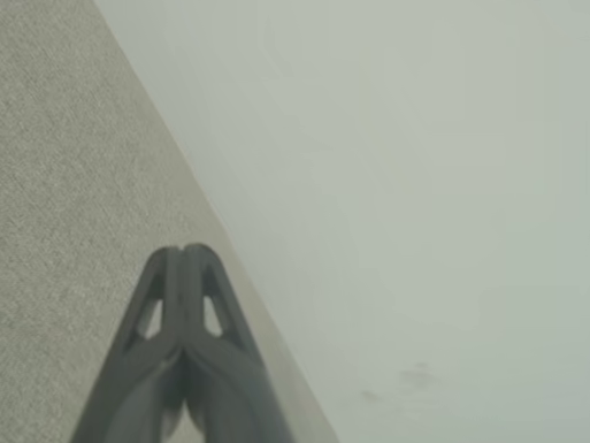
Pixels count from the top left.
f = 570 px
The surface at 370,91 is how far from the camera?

65.1 cm

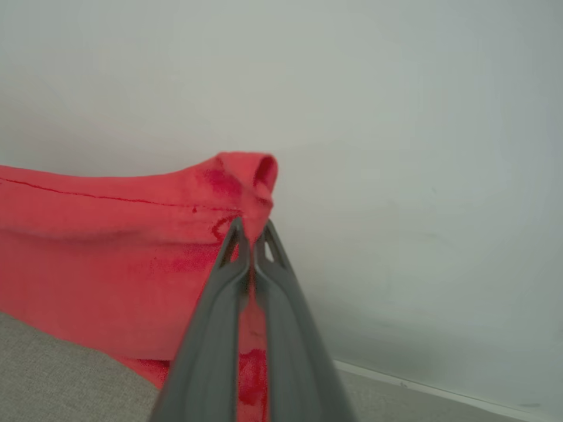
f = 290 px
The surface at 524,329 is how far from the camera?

37.3 cm

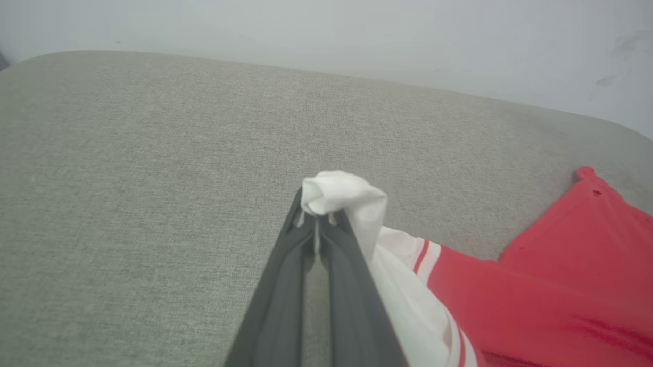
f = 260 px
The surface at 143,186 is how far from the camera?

20.1 cm

